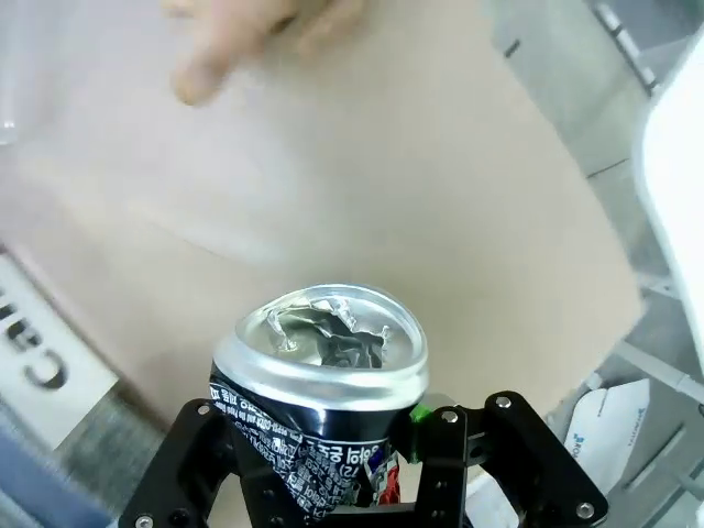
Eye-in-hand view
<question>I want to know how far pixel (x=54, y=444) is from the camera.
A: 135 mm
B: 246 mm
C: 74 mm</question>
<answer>A</answer>
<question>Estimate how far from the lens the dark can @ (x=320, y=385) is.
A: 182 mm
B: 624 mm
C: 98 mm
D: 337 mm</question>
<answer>C</answer>
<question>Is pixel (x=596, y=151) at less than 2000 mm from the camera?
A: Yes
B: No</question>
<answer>A</answer>
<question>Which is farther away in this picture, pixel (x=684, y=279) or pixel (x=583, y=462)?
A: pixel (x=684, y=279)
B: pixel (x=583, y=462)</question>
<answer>B</answer>
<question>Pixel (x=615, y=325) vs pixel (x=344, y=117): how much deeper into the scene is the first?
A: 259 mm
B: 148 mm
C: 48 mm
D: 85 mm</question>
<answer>C</answer>
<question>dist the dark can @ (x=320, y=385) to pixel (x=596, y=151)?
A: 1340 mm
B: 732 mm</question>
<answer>A</answer>
